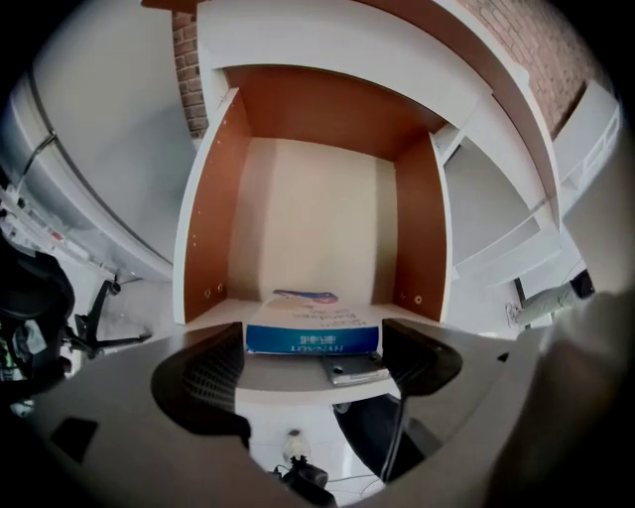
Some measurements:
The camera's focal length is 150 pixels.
Answer this for the image: the desk drawer at (315,223) closer to the camera than the point at (208,182)? Format: JSON
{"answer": false}
Distance of the point at (211,146) from the lens in mm? Format: JSON
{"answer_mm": 119}
I'd like the distance from the camera to the point at (275,155). (Unit: mm) Format: JSON
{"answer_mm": 226}
Between the point at (302,267) and the point at (180,262), which is at greater depth? Format: JSON
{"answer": "point at (302,267)"}
the depth at the point at (271,121) in mm? Format: JSON
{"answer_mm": 193}
how far apart the point at (255,168) and the desk drawer at (315,223)
(Unit: mm) Format: JSON
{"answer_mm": 139}
Looking at this photo, what's the depth of the point at (255,168) in mm? Format: JSON
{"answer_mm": 221}
Now find how far the point at (302,267) is from the point at (275,155). (Unit: mm) Format: JSON
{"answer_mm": 196}
